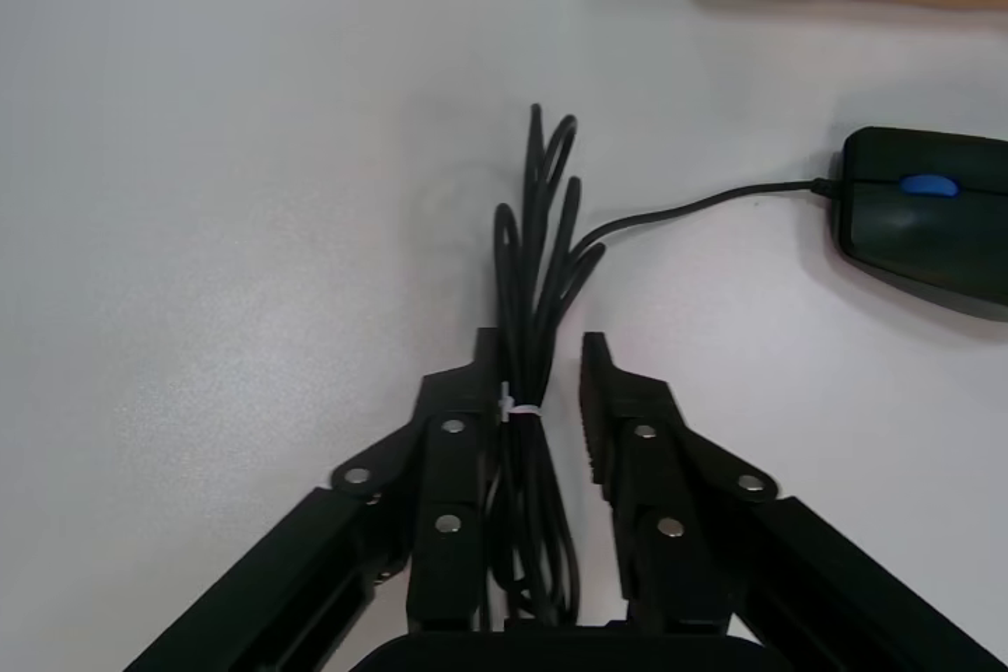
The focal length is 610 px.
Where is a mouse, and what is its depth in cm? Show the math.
Position in the image: (973, 226)
Opposite edges: (948, 307), (967, 134)
Size in pixels = √((967 − 948)² + (307 − 134)²) = 174 px
True size ≈ 5.9 cm
Depth = focal length × true size ÷ size in pixels = 610 × 5.9 ÷ 174 = 20.7 cm
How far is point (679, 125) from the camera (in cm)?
20.8
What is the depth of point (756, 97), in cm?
21.5
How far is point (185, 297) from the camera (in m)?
0.174
